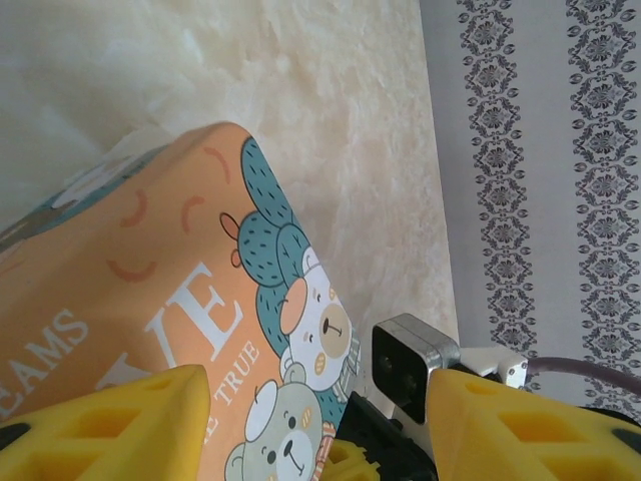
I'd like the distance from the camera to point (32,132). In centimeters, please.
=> The depth is 14.0 cm.
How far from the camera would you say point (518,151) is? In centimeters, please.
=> 58.2 cm.
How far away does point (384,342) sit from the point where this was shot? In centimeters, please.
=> About 20.0 cm.
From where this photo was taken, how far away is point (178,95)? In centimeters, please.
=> About 19.4 cm.
